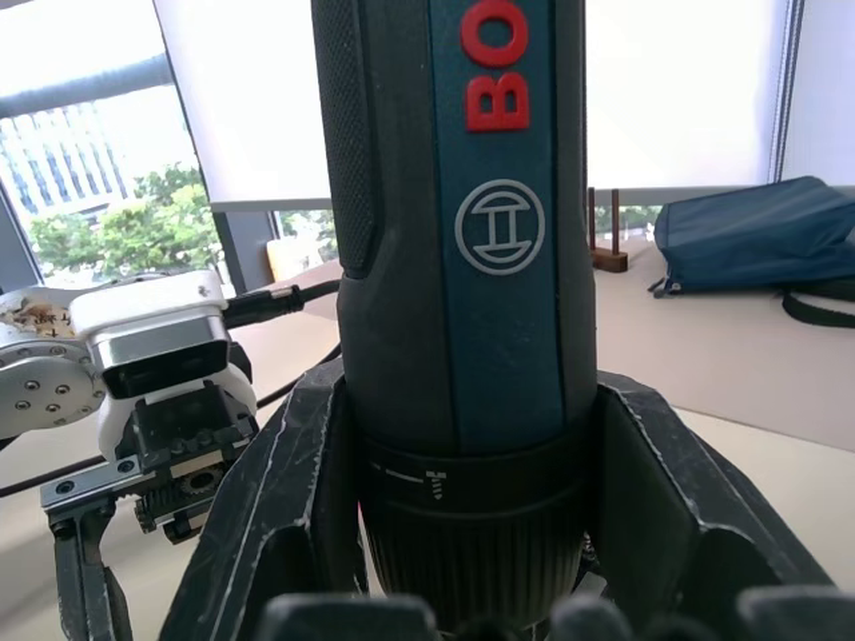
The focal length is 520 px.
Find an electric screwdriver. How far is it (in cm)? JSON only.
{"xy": [452, 100], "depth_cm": 6.1}
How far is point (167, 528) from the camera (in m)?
0.20
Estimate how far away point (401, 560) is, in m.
0.08
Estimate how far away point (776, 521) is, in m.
0.06
